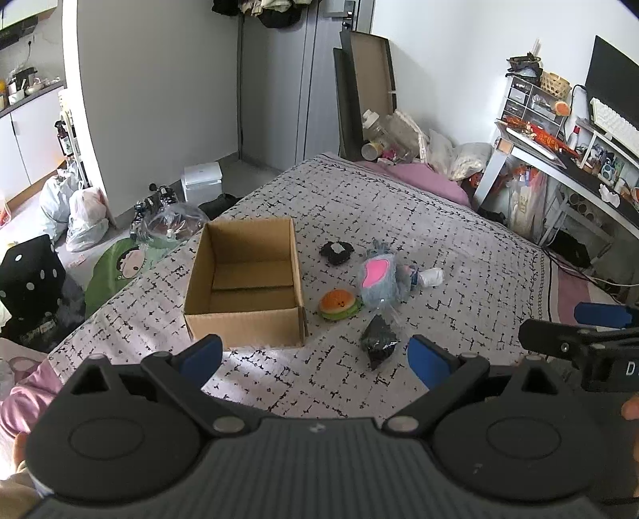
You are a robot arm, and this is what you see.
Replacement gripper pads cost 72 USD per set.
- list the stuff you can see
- An open cardboard box, a burger-like toy, a grey item with a pink patch, a black wrapper, a dark scrunchie-like item, plastic bags, a desk, a monitor and a keyboard.
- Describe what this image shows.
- A dark robot gripper with blue pads faces a bed with a patterned sheet, holding an open box and several small items, in a cluttered room with a desk on the right.
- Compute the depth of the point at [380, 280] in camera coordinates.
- 43.3 centimeters, roughly.
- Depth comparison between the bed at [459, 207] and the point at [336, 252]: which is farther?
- The bed is further.
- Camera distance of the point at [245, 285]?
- It's about 49.7 centimeters away.
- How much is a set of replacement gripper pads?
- A set costs 72 USD.
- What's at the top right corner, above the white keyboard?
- It's a dark monitor screen.
